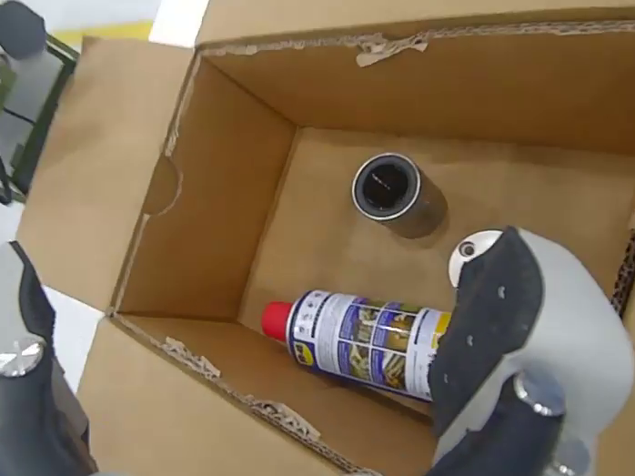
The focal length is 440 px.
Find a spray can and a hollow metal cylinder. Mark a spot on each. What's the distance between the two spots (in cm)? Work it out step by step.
Spray can: at (380, 344), depth ≈ 29.9 cm
Hollow metal cylinder: at (392, 190), depth ≈ 33.2 cm
Gap in the image plane ≈ 11.0 cm
Depth gap = 33.2 - 29.9 = 3.3 cm
Distance = sqrt(gap in the image plane^2 + depth gap^2) = sqrt(11.0^2 + 3.3^2) = 11.5 cm
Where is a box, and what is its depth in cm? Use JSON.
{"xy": [485, 4], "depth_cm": 20.9}
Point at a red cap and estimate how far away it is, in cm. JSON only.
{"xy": [275, 318], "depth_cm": 37.3}
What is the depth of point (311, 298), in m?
0.350
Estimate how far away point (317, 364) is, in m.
0.334
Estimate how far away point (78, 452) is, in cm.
7.6
